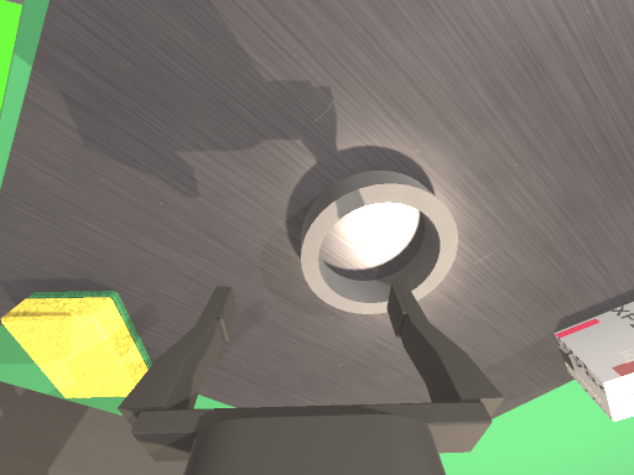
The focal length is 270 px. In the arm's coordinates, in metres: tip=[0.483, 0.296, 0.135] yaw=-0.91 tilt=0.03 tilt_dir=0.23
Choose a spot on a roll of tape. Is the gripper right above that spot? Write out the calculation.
Roll of tape: at (414, 272)
Where the gripper would land: (310, 252)
Error right in the picture: about 0.074 m
Error up in the picture: about -0.027 m
Picture right, in the arm's axes = (cos(yaw), sin(yaw)) = (cos(-0.91), sin(-0.91)) = (0.614, -0.790)
Picture up, in the arm's axes = (-sin(yaw), cos(yaw)) = (0.790, 0.614)
Move = error right * picture right + error up * picture up = 0.074 * (0.614, -0.790) + (-0.027) * (0.790, 0.614) = (0.024, -0.075) m
Goal = tip + move = (0.483, 0.296) + (0.024, -0.075) = (0.507, 0.221) m
Distance to move = sqrt(0.024^2 + (-0.075)^2) = 0.079 m
Lined up (within 0.02 m)? 0.079 >= 0.02, so no
